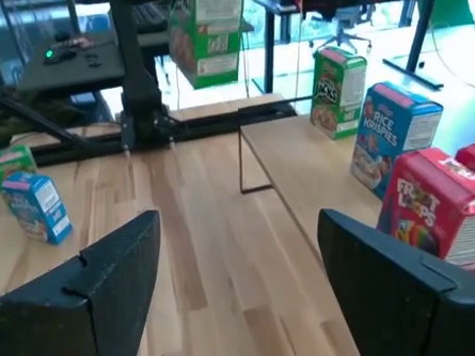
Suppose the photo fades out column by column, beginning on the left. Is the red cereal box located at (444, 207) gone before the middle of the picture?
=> No
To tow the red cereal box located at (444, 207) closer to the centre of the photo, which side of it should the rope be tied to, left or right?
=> Left
